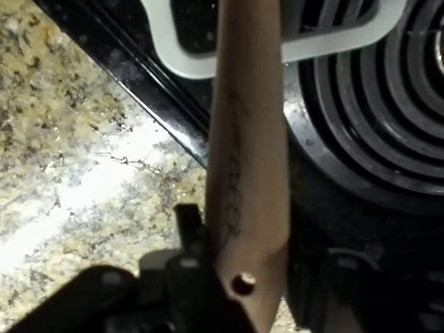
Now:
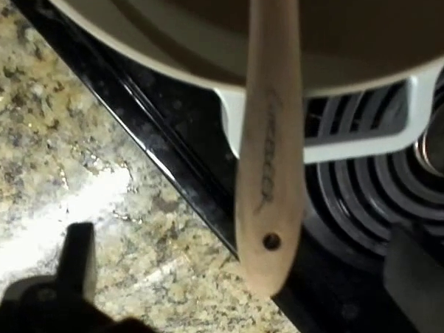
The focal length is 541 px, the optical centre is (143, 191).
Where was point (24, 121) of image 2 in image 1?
[3, 61]
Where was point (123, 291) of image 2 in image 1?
[130, 238]
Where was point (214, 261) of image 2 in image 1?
hidden
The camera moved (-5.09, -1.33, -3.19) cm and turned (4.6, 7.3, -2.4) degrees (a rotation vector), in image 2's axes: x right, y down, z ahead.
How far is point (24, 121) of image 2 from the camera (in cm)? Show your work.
Same point in image 1: (3, 61)
Lens distortion: small
With the camera's turn undone = (3, 61) rotated by (-4.6, -7.3, 2.4) degrees = (-66, 94)
Disparity in x = -66 - 24 = -90 px
Pixels from centre = -66 - 143 = -209 px
Depth = (focal length * move right - pixels from centre * move ahead) / disparity = (541 * (-5.09) - (-209) * (-3.19)) / (-90) = (-2753.69 - 666.71) / (-90) = -3420.4 / (-90) = 38.0 cm
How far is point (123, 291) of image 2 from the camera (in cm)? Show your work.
Same point in image 1: (130, 238)
Lens distortion: small
With the camera's turn undone = (130, 238) rotated by (-4.6, -7.3, 2.4) degrees = (57, 281)
Disparity in x = 57 - 123 = -66 px
Pixels from centre = 57 - 143 = -86 px
Depth = (focal length * move right - pixels from centre * move ahead) / disparity = (541 * (-5.09) - (-86) * (-3.19)) / (-66) = (-2753.69 - 274.34) / (-66) = -3028.03 / (-66) = 45.9 cm
